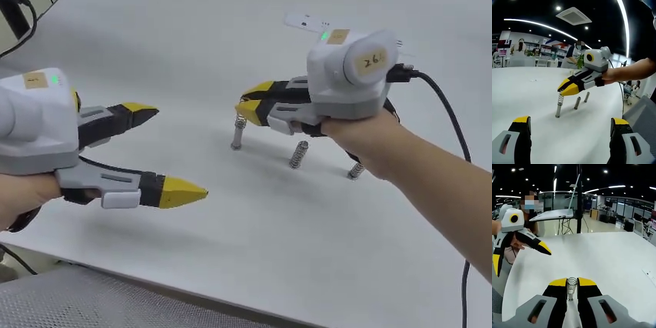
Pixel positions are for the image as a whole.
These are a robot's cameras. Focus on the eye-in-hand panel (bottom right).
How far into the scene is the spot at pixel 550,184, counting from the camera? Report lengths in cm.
371.3cm
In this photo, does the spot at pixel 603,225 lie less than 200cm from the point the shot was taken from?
No
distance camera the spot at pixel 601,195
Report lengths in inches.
196.0in
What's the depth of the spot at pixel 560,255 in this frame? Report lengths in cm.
32.9cm
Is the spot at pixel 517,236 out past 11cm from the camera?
Yes
